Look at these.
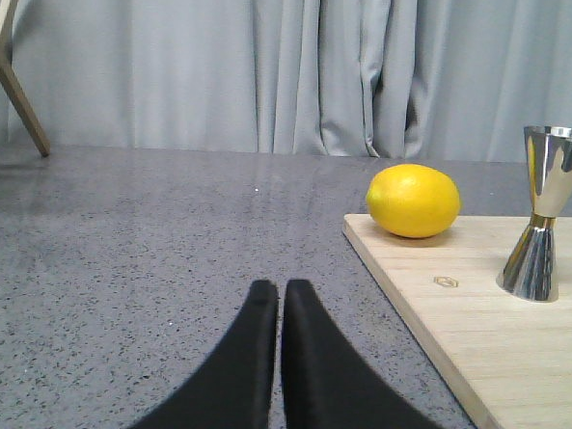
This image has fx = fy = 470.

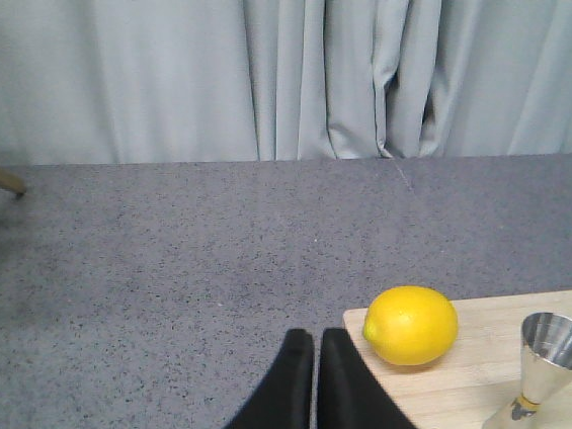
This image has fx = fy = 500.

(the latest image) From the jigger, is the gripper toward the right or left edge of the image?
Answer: Left
